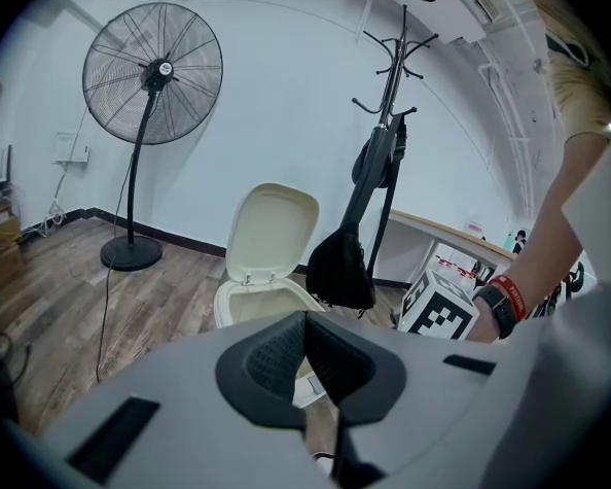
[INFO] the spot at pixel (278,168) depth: 982 mm
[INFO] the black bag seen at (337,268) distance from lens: 497 mm
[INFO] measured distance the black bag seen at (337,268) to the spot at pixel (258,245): 277 mm
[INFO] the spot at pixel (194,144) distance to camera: 790 mm
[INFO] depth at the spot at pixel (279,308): 432 mm
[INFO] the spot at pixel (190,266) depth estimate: 874 mm
